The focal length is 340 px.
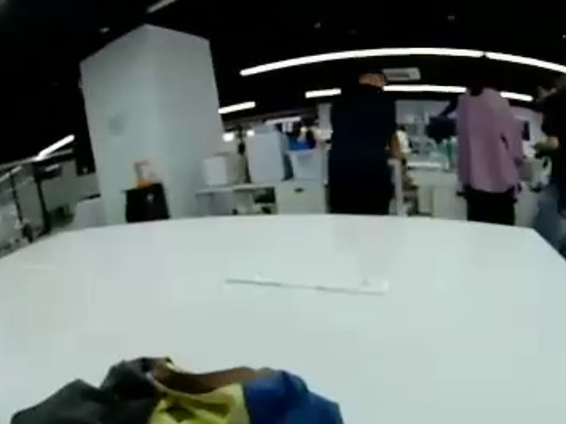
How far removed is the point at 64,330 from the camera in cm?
45.7

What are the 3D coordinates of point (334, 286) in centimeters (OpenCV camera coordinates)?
(8.6, 12.0, 54.9)

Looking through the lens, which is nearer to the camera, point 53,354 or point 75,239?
point 53,354

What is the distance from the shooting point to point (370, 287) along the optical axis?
531mm

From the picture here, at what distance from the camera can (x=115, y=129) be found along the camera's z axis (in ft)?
9.874

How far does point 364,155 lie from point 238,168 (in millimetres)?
1203

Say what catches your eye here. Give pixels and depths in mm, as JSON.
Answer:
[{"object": "round white table", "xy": [493, 325], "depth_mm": 378}]

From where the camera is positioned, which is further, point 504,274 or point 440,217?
point 440,217

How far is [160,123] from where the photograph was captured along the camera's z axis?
288.5 centimetres

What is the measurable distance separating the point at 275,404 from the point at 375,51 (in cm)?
529.5

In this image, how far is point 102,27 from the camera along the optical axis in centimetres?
267.8

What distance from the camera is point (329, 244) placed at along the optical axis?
790mm

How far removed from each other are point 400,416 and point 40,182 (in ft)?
19.738

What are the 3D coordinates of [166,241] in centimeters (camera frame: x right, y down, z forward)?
(-36.8, 8.7, 102.9)

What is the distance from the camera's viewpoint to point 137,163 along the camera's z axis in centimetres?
284.6

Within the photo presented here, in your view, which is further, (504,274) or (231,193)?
(231,193)

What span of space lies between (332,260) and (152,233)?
78.6 centimetres

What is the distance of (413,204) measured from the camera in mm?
2319
